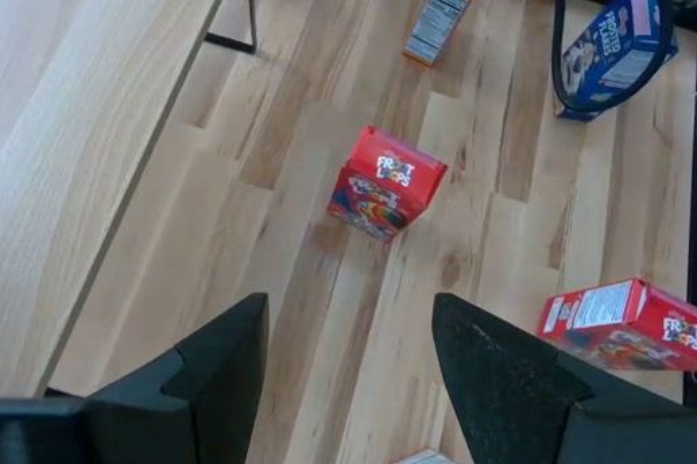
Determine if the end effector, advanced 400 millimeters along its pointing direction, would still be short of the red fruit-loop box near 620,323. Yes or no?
no

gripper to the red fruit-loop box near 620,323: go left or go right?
right

